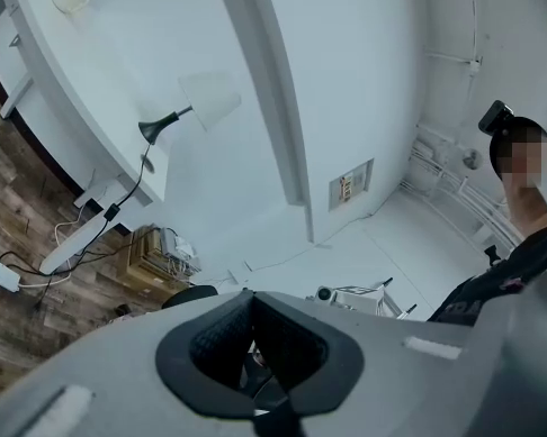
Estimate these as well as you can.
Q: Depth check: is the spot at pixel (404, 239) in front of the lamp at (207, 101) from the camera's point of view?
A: No
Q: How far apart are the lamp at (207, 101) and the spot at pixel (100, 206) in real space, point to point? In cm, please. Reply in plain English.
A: Going straight from the lamp at (207, 101) to the spot at pixel (100, 206) covers 97.7 centimeters.
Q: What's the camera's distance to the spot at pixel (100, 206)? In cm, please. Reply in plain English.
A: The spot at pixel (100, 206) has a depth from the camera of 75.1 centimeters.
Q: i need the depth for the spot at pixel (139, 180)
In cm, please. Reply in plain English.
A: The estimated depth of the spot at pixel (139, 180) from the camera is 32.9 centimeters.
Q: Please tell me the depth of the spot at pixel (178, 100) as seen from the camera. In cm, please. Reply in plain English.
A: The estimated depth of the spot at pixel (178, 100) from the camera is 64.5 centimeters.
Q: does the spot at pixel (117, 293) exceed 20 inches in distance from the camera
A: Yes
